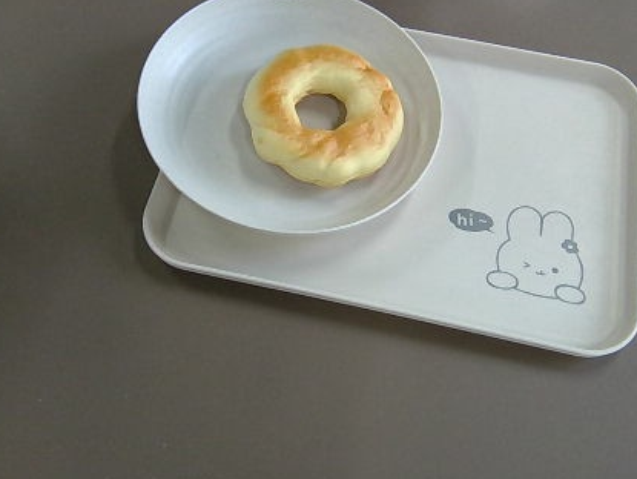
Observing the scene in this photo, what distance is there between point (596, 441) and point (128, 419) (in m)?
0.261

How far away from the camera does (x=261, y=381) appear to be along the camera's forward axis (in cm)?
40.8

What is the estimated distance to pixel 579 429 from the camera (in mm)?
401

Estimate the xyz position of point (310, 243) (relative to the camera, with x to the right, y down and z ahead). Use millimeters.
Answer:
(-5, 2, 448)

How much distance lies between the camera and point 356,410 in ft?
1.319

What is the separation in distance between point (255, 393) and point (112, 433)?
3.22 inches

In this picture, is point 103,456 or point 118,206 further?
point 118,206

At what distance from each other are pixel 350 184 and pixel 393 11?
0.163 m

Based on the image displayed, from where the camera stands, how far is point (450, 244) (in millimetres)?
451

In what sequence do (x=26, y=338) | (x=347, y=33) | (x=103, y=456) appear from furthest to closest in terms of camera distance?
(x=347, y=33) > (x=26, y=338) > (x=103, y=456)

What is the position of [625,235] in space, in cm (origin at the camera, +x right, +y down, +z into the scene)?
(19.5, -0.2, 45.5)

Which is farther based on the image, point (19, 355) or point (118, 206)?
point (118, 206)

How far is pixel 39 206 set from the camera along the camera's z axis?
457 millimetres

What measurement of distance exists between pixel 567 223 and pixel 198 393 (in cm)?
25.4

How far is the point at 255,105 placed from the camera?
45.4cm

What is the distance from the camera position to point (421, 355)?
418mm

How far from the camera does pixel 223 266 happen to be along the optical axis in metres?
0.438

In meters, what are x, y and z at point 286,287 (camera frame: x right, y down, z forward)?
(-0.019, 0.029, 0.427)

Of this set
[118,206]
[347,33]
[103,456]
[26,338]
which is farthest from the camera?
[347,33]

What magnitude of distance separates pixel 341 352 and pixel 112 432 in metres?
0.137

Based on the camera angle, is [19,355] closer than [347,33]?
Yes

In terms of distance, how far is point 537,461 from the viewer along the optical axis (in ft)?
1.286

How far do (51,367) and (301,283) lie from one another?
154mm
